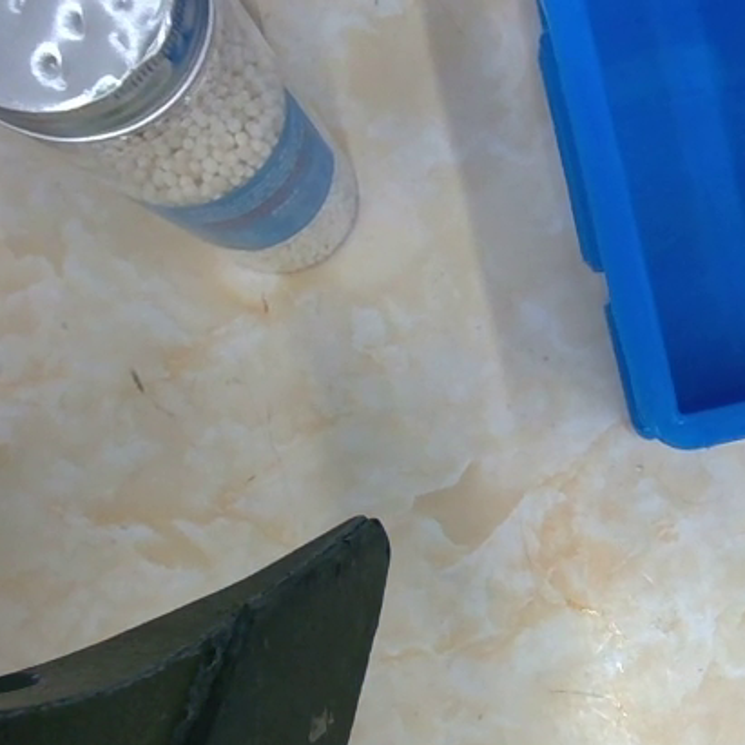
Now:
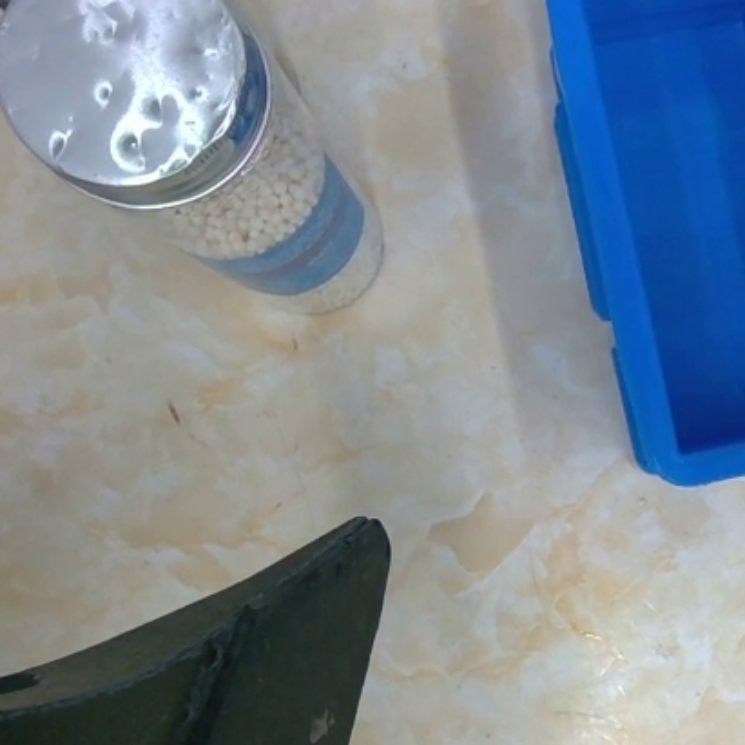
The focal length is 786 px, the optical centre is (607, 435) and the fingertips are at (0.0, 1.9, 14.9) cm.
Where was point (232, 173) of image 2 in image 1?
[171, 100]
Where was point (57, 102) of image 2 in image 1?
out of view
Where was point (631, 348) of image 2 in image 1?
[626, 306]
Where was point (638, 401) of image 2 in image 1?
[635, 362]
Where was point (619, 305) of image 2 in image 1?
[612, 258]
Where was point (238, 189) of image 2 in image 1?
[185, 125]
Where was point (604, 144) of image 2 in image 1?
[594, 75]
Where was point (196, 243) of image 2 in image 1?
[143, 188]
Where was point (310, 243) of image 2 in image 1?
[273, 190]
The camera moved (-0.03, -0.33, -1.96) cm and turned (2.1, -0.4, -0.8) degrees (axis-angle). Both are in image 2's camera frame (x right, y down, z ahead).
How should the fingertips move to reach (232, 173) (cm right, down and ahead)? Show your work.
Same point in image 1: (171, 100)
Lens distortion: small
Without the rotation = (171, 100) rotated by (-2.1, 0.4, 0.8) degrees = (189, 129)
Parallax in y = 129 - 173 = -44 px
Pixels from centre = 129 - 435 = -306 px
Depth = (focal length · move down - pixels from centre · move ahead) / parallax = (786 · (-0.33) - (-306) · (-1.96)) / (-44) = (-259.38 - 599.76) / (-44) = -859.14 / (-44) = 19.5 cm
Right of the camera = (x - centre x) · depth / focal length = (232 - 607) · 19.5 / 786 = -9.3 cm
Down from the camera = (y - centre y) · depth / focal length = (173 - 435) · 19.5 / 786 = -6.5 cm
Offset = (right, down, depth) - fingertips = (-9.3, -6.5, 19.5) - (0.0, 1.9, 14.9) = (-9.3, -8.4, 4.6) cm
Between the fingers? no
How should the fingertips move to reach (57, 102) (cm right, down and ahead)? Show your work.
Same point in image 1: out of view, so can't triangulate
Depth by eye ≈ 17.3 cm
Right of the camera ≈ -12.3 cm
Down from the camera ≈ -7.4 cm
Offset = (right, down, depth) - fingertips = (-12.3, -7.4, 17.3) - (0.0, 1.9, 14.9) = (-12.3, -9.3, 2.4) cm
Between the fingers? no
